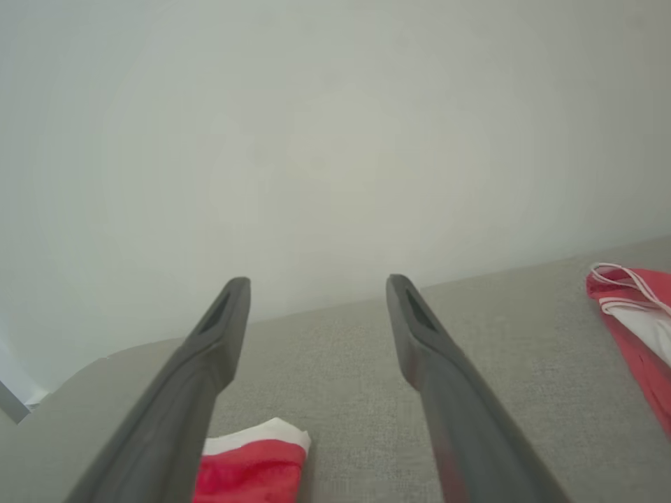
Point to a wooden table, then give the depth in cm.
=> I can't find the wooden table in this picture.
